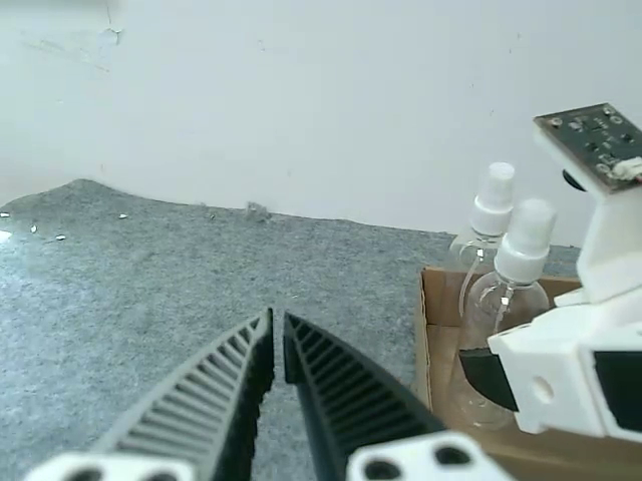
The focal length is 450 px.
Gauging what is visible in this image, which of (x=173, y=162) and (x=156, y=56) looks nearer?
(x=156, y=56)

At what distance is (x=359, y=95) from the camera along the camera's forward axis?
1.448ft

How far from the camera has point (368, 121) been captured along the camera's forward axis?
452 millimetres

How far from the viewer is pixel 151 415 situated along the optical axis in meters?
0.085

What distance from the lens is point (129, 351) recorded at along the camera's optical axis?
0.339 metres

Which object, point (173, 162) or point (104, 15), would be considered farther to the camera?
point (173, 162)

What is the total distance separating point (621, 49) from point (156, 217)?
1.572ft

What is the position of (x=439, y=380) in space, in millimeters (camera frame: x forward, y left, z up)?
(313, -83, -95)

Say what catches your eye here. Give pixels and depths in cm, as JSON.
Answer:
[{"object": "cardboard box", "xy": [434, 331], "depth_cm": 35.5}]

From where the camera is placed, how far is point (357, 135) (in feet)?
1.516

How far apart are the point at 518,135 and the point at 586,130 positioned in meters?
0.278

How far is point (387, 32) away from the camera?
0.408 metres

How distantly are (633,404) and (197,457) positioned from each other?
12.9 centimetres

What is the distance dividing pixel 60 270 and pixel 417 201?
360mm

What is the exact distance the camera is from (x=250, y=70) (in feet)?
1.489

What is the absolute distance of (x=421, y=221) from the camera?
49.4 cm

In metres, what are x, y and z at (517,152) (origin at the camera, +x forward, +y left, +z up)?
(0.434, -0.189, 0.086)

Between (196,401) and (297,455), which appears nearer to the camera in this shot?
(196,401)
